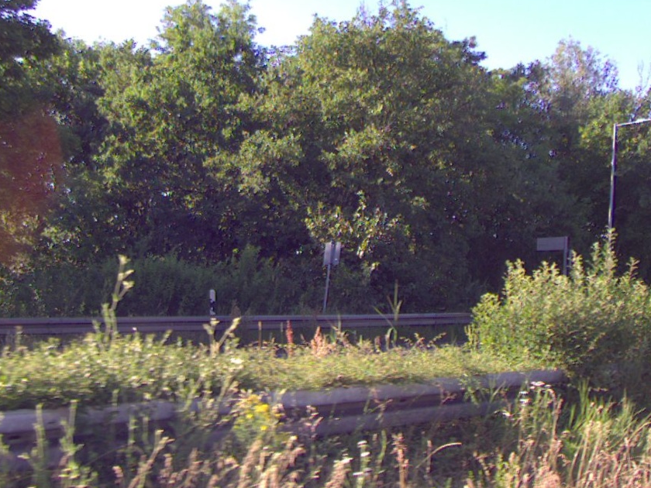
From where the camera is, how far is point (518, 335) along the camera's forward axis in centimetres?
644

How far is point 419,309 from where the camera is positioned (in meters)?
22.5

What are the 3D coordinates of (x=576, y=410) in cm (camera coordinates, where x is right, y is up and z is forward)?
(179, -117, 582)

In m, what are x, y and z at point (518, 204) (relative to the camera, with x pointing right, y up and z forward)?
(7.73, 1.49, 33.04)

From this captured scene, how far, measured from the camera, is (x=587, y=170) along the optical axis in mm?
40820

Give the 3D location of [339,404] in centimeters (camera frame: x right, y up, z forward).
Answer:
(8, -100, 493)

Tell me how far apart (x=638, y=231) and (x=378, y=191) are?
2002cm

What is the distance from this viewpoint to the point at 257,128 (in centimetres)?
2538

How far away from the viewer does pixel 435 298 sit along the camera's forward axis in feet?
85.2

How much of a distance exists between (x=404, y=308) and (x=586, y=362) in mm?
15747

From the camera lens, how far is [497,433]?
5.06 metres

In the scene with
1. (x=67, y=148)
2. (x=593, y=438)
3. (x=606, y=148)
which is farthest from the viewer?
(x=606, y=148)

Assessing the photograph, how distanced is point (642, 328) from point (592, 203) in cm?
3635

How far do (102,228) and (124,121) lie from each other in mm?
3962

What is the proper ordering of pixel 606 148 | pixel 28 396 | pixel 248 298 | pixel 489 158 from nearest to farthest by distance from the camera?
pixel 28 396 → pixel 248 298 → pixel 489 158 → pixel 606 148

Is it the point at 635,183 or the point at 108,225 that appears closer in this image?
the point at 108,225

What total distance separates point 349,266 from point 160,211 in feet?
25.9

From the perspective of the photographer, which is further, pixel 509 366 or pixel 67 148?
pixel 67 148

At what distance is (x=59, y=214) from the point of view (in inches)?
1159

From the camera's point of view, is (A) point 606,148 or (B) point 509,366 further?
(A) point 606,148

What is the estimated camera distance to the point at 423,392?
545 centimetres

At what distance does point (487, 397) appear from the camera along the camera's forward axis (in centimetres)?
552

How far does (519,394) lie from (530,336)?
88 centimetres
